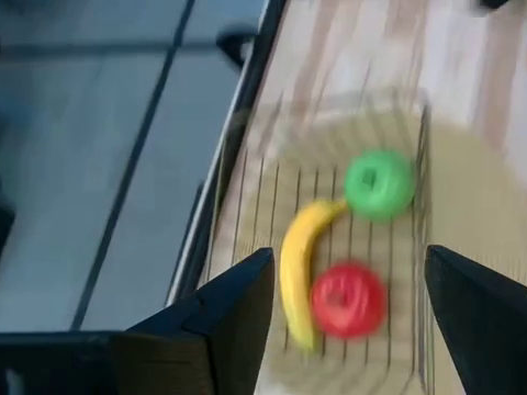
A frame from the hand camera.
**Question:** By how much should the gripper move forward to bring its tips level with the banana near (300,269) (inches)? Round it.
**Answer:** Something like 10 in.

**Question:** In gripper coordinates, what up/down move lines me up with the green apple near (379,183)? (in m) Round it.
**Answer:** Go 0.05 m down.

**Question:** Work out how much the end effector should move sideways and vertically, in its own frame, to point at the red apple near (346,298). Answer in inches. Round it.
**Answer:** The gripper should go 1 in right and 6 in down.

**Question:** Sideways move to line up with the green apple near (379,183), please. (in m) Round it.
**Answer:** Close to 0.06 m right.

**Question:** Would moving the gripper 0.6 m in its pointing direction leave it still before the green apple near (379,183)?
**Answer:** No

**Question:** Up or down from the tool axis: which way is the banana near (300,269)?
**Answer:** In the end effector's frame, the vertical direction toward the banana near (300,269) is down.

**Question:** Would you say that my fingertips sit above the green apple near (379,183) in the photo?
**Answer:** No.

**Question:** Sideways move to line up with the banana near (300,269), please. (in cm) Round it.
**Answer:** Roughly 3 cm left for the banana near (300,269).

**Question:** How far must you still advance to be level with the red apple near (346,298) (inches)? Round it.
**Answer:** 8 in from the fingertips.

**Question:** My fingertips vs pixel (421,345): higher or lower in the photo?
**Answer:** The fingertips are higher in the photo.

